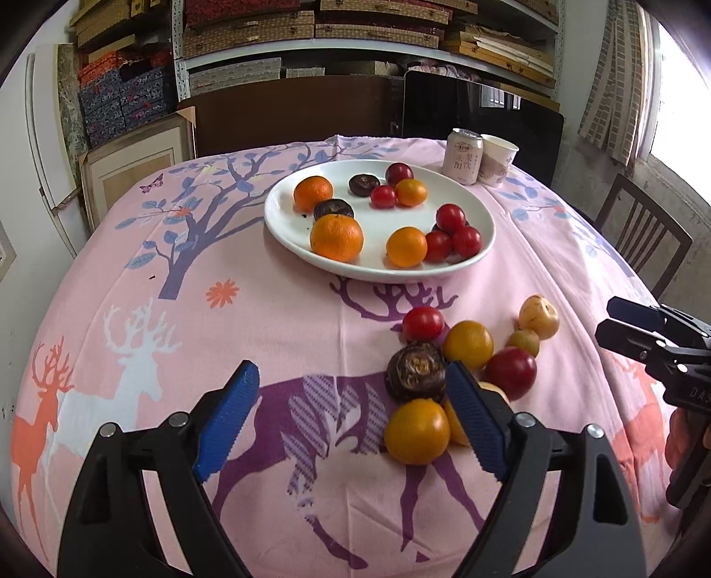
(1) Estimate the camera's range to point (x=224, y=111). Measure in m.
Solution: 0.827 m.
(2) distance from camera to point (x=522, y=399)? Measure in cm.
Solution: 16.4 cm.
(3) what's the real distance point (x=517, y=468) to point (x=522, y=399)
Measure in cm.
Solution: 14.8 cm.
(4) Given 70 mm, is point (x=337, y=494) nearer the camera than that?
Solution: No.
